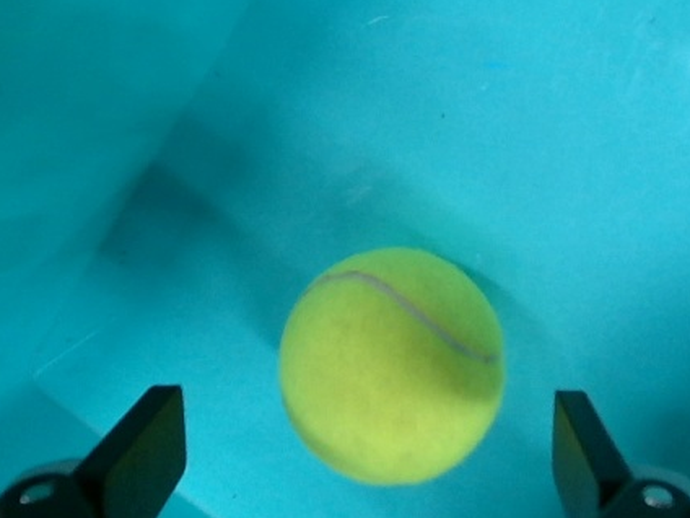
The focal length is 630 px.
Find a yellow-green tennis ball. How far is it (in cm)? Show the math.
Position in the image: (391, 342)
Endpoints: (392, 248), (392, 484)
Apparent span = 484 - 248 = 236 px
Real span ≈ 6.0 cm
Distance = focal length × real span / apparent span = 630 × 6.0 / 236 = 16.0 cm
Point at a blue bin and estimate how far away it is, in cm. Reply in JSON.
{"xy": [580, 41], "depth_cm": 18.7}
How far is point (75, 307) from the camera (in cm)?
22.9
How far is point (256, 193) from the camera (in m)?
0.210
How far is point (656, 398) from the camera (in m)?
0.208
